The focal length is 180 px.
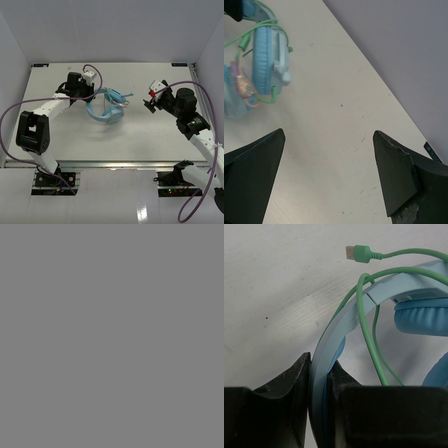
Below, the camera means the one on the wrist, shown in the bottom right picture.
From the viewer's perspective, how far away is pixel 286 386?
3.16 inches

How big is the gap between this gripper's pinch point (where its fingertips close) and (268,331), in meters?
0.117

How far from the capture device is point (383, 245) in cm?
26.8

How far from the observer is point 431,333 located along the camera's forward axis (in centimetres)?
11.6

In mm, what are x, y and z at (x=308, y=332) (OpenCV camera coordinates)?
(-37, -5, 246)

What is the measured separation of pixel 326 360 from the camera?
10.6cm

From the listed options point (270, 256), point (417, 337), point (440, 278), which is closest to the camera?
point (440, 278)

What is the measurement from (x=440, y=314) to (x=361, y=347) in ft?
0.511

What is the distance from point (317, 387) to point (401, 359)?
0.198 metres

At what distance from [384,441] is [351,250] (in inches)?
7.02

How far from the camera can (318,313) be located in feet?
0.817

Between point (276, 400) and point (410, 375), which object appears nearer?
point (276, 400)

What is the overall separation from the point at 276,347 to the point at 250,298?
7.0 cm

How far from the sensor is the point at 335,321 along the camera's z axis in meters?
0.106

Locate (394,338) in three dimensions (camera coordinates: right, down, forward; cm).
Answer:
(8.6, 0.4, 27.3)

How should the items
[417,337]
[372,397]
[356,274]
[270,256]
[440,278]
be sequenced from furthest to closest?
1. [417,337]
2. [356,274]
3. [270,256]
4. [440,278]
5. [372,397]

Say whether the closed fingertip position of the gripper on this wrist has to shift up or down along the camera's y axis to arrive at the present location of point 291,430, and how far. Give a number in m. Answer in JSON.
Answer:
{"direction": "down", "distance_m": 0.017}

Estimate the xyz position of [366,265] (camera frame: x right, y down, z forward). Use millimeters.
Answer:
(43, -100, 263)

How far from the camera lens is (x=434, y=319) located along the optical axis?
0.372 feet

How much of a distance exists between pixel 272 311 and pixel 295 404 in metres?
0.185

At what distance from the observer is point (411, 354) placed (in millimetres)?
279

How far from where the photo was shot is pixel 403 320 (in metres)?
0.129

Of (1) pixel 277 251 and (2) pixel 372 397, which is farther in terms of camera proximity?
(1) pixel 277 251

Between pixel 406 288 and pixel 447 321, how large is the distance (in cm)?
3.1

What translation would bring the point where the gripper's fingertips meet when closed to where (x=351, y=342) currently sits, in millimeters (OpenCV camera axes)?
(36, -9, 110)

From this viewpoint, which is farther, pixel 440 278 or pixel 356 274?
pixel 356 274

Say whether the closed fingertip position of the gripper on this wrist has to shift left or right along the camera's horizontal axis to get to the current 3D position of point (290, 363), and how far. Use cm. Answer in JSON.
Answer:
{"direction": "left", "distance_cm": 4.7}
